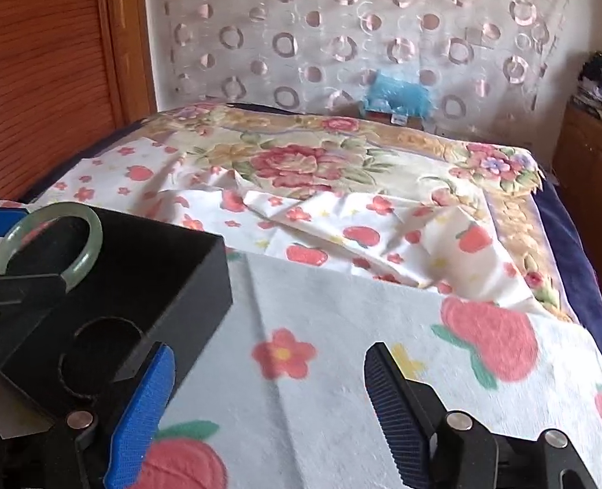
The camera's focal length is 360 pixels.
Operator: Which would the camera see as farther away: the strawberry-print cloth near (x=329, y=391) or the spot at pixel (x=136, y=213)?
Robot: spot at pixel (x=136, y=213)
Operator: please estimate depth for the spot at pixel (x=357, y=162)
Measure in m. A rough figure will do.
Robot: 1.04
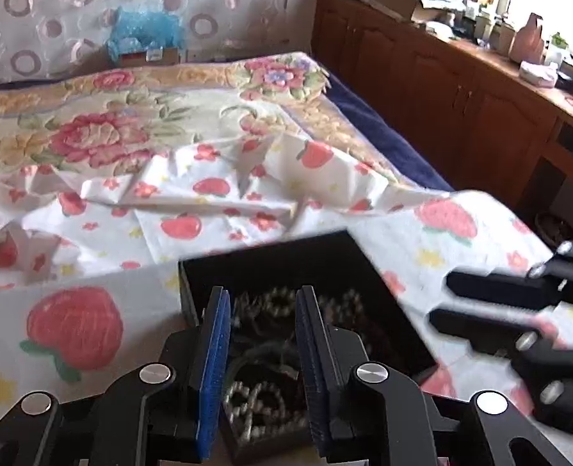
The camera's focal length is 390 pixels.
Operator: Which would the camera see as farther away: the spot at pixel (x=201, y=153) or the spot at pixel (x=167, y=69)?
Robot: spot at pixel (x=167, y=69)
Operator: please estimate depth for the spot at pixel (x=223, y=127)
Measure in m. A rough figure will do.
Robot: 1.03
